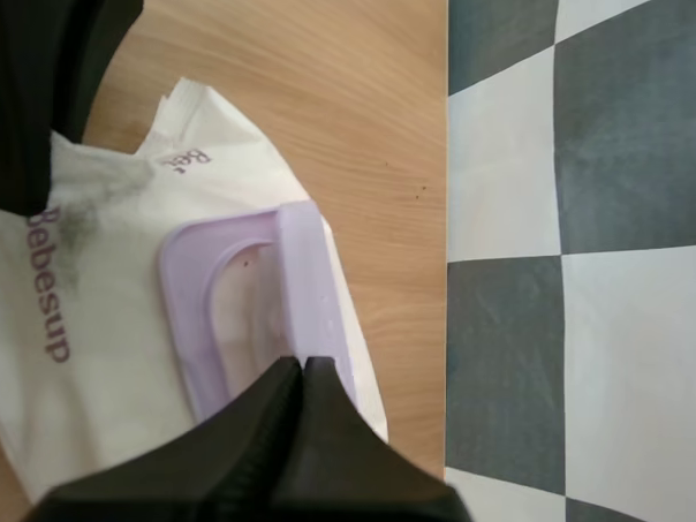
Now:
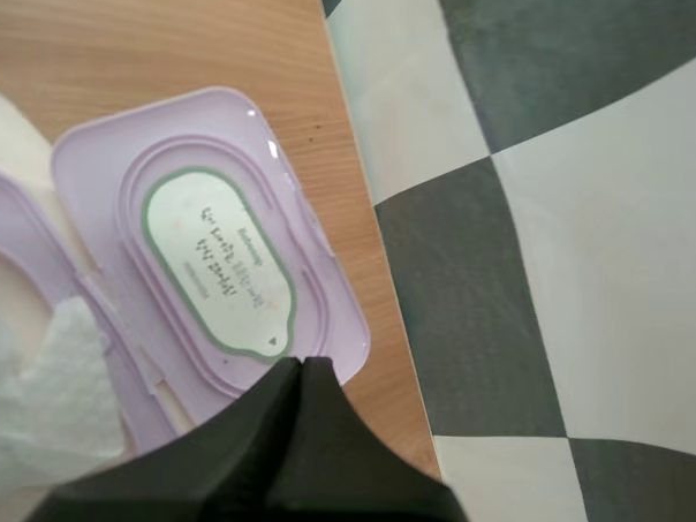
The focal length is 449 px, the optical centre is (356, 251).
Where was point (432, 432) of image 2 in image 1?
[445, 463]
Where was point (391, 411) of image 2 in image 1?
[421, 436]
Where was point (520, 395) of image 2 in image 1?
[532, 452]
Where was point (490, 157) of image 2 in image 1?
[560, 256]
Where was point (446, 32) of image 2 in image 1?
[553, 152]
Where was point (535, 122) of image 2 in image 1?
[605, 242]
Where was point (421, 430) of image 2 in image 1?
[437, 459]
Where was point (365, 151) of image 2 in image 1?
[452, 217]
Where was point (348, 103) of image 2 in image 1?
[448, 173]
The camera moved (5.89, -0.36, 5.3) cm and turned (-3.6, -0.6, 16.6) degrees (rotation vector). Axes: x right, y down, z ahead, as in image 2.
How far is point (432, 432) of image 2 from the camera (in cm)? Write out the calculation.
Match in image 1: (445, 463)
Lens distortion: small
With the camera's turn undone = (445, 463) rotated by (3.6, 0.6, -16.6) degrees = (499, 397)
Shift in x = 499 - 432 = 67 px
Pixels from centre = 499 - 356 = 143 px
Depth = (focal length × move right - pixels from centre × move ahead) / shift = (449 × 5.89 - 143 × 5.3) / 67 = (2644.61 - 757.9) / 67 = 1886.71 / 67 = 28.2 cm
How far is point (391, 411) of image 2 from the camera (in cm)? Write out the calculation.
Match in image 1: (421, 436)
Lens distortion: small
With the camera's turn undone = (421, 436) rotated by (3.6, 0.6, -16.6) degrees = (469, 378)
Shift in x = 469 - 391 = 78 px
Pixels from centre = 469 - 356 = 113 px
Depth = (focal length × move right - pixels from centre × move ahead) / shift = (449 × 5.89 - 113 × 5.3) / 78 = (2644.61 - 598.9) / 78 = 2045.71 / 78 = 26.2 cm
